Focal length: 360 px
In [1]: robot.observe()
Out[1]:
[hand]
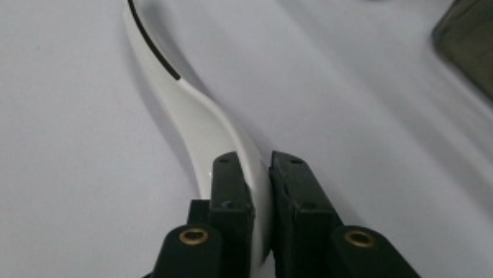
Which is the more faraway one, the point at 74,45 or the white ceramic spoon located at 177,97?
The point at 74,45.
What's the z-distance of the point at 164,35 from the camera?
6.1in.
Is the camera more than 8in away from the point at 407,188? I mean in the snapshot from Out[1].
No.
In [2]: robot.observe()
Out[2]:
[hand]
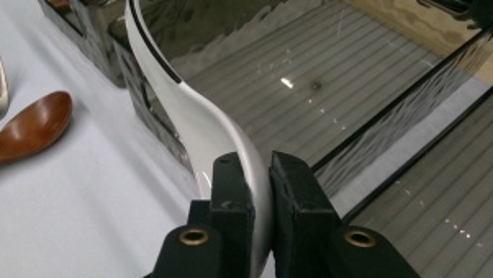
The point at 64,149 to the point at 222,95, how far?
5.0in.
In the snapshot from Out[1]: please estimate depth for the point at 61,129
5.5in.
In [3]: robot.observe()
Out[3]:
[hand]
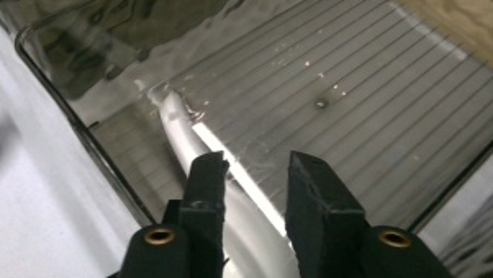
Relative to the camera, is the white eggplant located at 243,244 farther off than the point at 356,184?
No.
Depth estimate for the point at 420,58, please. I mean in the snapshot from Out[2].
12.8in.
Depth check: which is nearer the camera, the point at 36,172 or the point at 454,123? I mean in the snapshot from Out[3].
The point at 36,172.
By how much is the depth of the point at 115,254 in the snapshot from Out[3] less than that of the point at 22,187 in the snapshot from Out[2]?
2.3in.
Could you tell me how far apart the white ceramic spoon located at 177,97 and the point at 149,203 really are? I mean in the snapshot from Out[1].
1.6in.
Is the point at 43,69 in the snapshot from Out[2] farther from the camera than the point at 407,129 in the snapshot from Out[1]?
Yes.
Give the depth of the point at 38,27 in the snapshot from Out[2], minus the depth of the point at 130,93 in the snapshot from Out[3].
4.9in.
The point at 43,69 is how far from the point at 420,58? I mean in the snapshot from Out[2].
13.0in.
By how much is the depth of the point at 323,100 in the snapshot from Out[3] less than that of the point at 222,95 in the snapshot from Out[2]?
2.4in.
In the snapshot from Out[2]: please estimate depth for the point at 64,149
9.8in.
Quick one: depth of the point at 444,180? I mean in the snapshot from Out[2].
9.7in.
